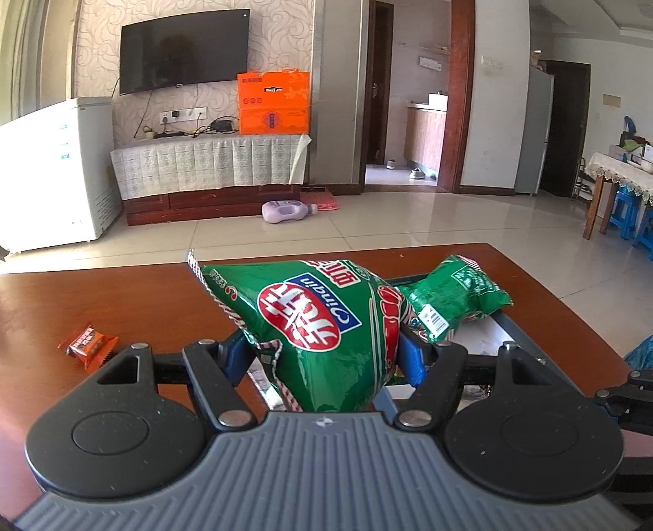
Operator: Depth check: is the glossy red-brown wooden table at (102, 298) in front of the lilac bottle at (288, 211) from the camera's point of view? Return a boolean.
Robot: True
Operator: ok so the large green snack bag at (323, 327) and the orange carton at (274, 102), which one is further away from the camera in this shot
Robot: The orange carton
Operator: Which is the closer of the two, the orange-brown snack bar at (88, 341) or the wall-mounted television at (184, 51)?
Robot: The orange-brown snack bar
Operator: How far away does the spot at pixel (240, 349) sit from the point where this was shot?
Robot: 10.9cm
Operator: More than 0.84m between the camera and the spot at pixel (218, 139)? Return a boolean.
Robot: True
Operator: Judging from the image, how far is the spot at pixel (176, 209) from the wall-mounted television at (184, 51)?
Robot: 107.2cm
